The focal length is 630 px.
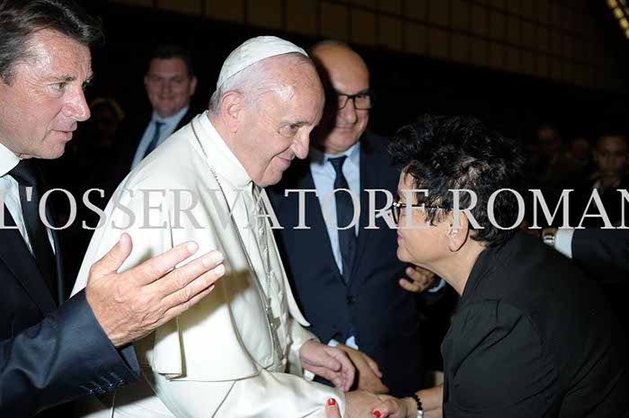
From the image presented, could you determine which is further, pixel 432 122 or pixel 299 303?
pixel 299 303

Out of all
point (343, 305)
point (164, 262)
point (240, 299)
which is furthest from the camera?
point (343, 305)

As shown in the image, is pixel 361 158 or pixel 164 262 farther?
pixel 361 158

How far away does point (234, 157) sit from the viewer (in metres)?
2.06

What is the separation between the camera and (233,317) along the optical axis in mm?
1839

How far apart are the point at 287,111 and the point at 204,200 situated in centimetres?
38

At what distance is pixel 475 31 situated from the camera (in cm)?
1029

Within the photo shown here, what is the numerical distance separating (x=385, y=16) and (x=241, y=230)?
275 inches

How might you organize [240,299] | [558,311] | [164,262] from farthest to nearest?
[240,299] > [558,311] > [164,262]

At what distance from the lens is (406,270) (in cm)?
268

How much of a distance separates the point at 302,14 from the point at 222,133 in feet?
18.1

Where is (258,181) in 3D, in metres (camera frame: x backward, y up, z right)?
(-2.12, 0.09, -0.19)

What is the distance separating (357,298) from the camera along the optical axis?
2.64 metres

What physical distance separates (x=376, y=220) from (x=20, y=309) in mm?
1595

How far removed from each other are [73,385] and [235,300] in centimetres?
64

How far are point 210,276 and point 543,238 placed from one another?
210 centimetres

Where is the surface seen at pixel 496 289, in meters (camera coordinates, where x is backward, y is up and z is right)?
(-1.65, -0.21, 0.47)

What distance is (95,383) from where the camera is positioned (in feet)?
4.38

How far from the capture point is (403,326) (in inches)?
109

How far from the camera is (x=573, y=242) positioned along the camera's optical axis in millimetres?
2844

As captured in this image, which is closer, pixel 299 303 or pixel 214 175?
pixel 214 175

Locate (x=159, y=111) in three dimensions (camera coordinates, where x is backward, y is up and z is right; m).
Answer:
(-4.33, 0.66, -1.06)

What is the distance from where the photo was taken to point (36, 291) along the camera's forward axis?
1.50 meters
